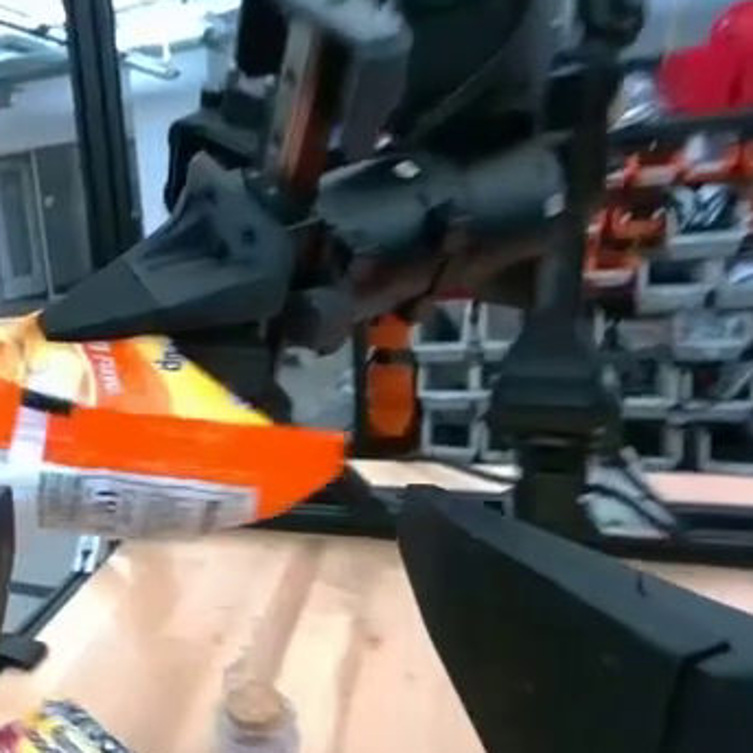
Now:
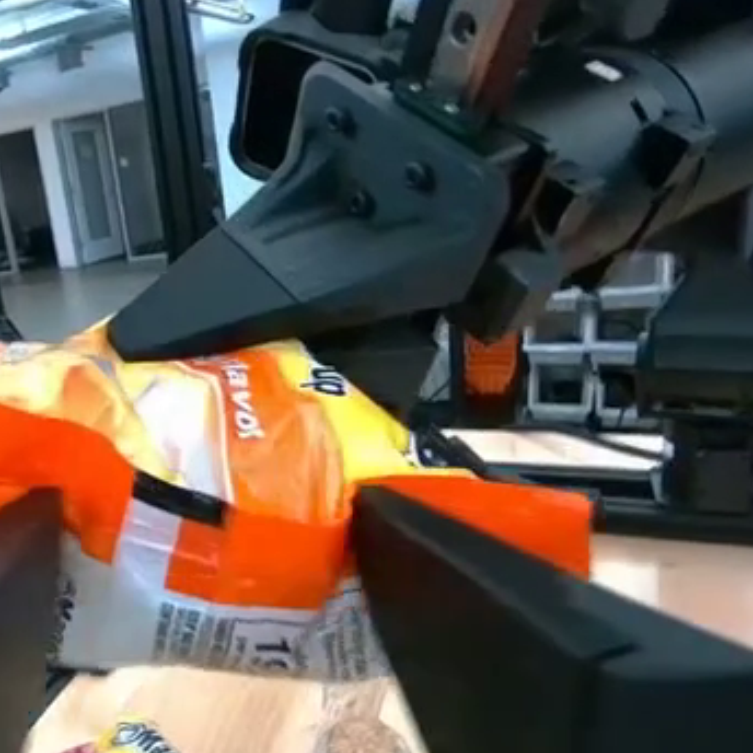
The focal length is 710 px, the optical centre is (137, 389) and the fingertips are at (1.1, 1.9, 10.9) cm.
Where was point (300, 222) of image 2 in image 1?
[175, 258]
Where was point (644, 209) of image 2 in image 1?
[432, 267]
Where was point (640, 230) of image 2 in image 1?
[433, 283]
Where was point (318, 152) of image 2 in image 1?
[193, 212]
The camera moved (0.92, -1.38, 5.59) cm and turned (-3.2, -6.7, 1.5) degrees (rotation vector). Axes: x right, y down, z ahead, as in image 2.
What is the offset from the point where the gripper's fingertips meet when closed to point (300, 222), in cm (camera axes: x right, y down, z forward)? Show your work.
Same point in image 1: (175, 258)
Lens distortion: too large to triangulate
Depth ≈ 15.9 cm
Right of the camera = (x - centre x) · depth / focal length = (300 - 137) · 15.9 / 710 = 3.7 cm
Down from the camera = (y - centre y) · depth / focal length = (222 - 389) · 15.9 / 710 = -3.7 cm
Offset = (right, down, depth) - fingertips = (3.7, -3.7, 15.9) - (1.1, 1.9, 10.9) = (2.6, -5.6, 5.0) cm
If I closed now, would that point be between the fingertips? no
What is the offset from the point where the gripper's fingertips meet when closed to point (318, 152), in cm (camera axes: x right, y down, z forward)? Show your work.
Same point in image 1: (193, 212)
Lens distortion: too large to triangulate
Depth ≈ 16.3 cm
Right of the camera = (x - centre x) · depth / focal length = (318 - 137) · 16.3 / 710 = 4.2 cm
Down from the camera = (y - centre y) · depth / focal length = (152 - 389) · 16.3 / 710 = -5.4 cm
Offset = (right, down, depth) - fingertips = (4.2, -5.4, 16.3) - (1.1, 1.9, 10.9) = (3.1, -7.3, 5.4) cm
If I closed now, would that point be between the fingertips? no
